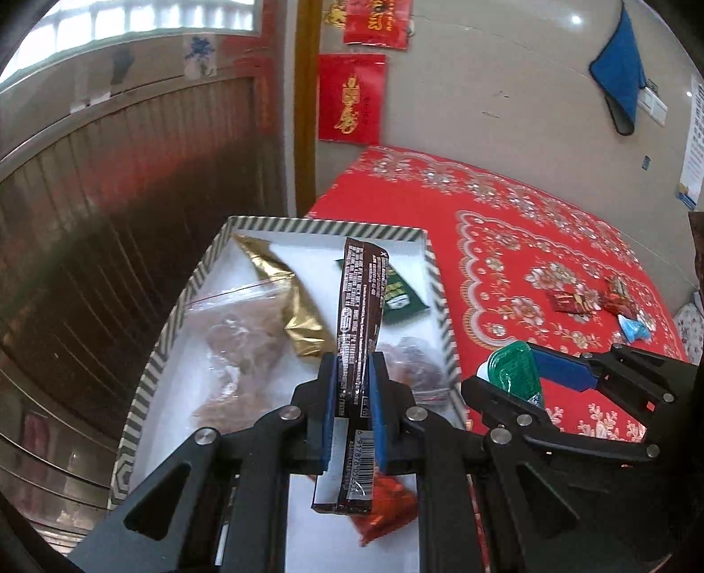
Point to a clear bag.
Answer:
(233, 346)

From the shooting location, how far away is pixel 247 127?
47.1cm

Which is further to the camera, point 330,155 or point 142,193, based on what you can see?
point 330,155

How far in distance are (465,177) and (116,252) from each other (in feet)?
2.189

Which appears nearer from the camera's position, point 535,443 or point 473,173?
point 535,443

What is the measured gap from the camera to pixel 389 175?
496 millimetres

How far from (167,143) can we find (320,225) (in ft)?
0.902

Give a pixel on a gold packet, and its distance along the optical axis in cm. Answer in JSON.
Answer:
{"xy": [300, 310], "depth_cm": 20.8}

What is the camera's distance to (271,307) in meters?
0.205

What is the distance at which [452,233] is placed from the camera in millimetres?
371

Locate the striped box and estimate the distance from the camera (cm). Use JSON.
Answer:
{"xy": [166, 337], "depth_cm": 17.6}

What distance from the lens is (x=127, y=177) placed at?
0.247 meters

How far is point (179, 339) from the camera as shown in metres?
0.194

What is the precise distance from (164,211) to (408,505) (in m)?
0.457

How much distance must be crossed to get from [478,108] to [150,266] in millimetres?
773

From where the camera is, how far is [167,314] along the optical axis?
39.2cm

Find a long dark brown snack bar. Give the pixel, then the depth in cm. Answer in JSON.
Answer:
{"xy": [360, 310], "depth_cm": 13.4}

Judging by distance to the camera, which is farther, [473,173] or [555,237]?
[473,173]

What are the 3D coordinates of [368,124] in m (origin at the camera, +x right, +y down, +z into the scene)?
(0.042, -0.421, 0.628)

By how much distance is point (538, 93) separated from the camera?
1.454 feet

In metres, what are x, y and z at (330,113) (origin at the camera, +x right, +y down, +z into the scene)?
(-0.056, -0.469, 0.637)
